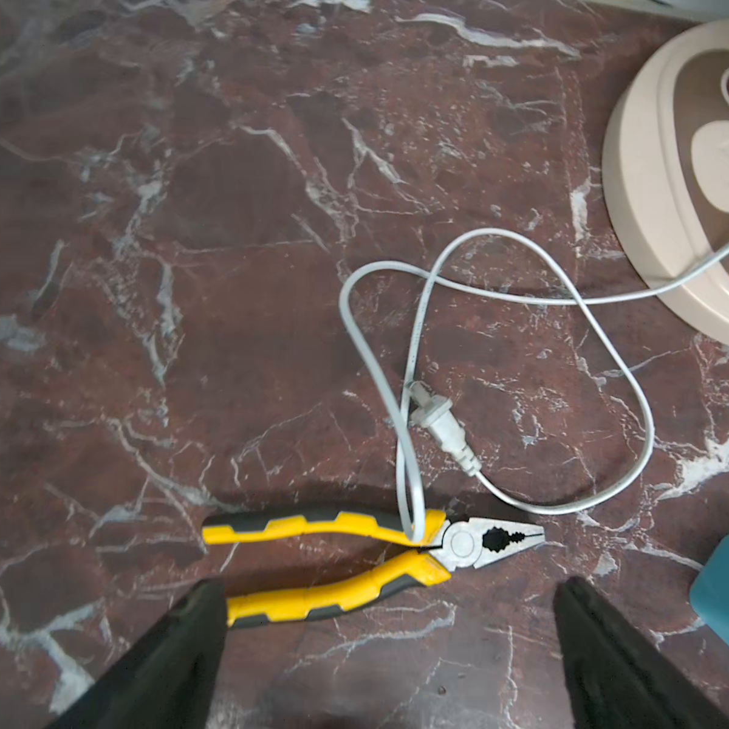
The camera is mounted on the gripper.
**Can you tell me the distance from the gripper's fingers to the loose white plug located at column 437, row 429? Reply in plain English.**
The gap is 4.8 inches.

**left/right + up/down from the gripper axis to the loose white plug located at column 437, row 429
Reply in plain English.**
Shift 1.0 inches to the right and 1.5 inches down.

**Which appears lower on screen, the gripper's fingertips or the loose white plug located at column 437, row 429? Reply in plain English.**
The gripper's fingertips are lower in the picture.

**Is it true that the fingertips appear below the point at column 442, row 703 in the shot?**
No.

